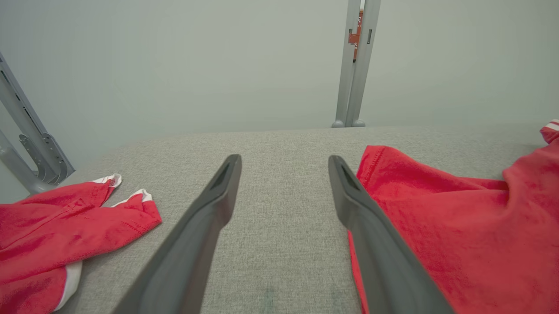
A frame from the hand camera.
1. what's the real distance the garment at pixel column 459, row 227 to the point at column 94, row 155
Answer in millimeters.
~996 millimeters
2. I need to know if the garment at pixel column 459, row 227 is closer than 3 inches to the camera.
Nope
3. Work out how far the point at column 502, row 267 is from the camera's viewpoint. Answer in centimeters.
It's roughly 13.7 centimeters from the lens.
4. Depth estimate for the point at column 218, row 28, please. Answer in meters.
Estimated at 0.530 meters.
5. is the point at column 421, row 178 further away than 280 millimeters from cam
Nope
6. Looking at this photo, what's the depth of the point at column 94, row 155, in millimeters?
Looks like 749 millimeters.
